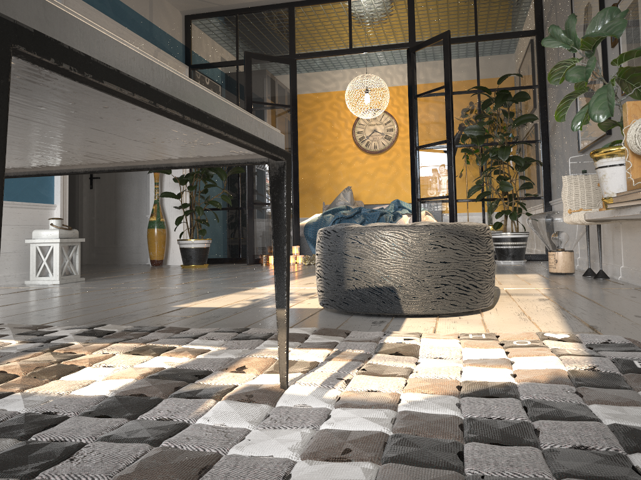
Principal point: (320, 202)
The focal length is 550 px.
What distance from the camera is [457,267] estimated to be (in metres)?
1.99

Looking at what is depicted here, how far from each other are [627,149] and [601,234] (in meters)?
1.66

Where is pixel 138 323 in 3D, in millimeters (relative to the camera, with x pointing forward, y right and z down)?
(2024, -665, 444)

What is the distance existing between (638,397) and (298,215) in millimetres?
5323

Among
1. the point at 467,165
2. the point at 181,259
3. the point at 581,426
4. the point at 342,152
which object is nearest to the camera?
the point at 581,426

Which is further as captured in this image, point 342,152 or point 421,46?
point 342,152

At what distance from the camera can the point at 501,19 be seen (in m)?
5.82

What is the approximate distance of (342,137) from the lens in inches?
350

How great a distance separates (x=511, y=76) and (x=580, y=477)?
563cm

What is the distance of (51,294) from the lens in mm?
3222

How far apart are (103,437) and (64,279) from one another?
11.6 ft

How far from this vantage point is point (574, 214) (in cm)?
306

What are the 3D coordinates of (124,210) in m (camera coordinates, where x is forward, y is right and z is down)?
(7.00, -2.47, 0.10)

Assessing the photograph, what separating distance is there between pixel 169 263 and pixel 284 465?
5.97 m

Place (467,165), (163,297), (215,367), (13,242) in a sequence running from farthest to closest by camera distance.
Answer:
1. (467,165)
2. (13,242)
3. (163,297)
4. (215,367)

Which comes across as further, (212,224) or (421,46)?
(212,224)

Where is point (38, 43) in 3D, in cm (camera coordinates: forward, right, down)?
(42, -21, -12)

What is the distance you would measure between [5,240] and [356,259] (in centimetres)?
300

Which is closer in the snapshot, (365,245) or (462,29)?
(365,245)

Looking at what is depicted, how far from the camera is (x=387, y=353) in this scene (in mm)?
1340

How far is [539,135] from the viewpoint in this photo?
18.6ft

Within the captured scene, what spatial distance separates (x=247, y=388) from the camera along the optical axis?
103 centimetres

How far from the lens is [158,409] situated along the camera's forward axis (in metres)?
0.94
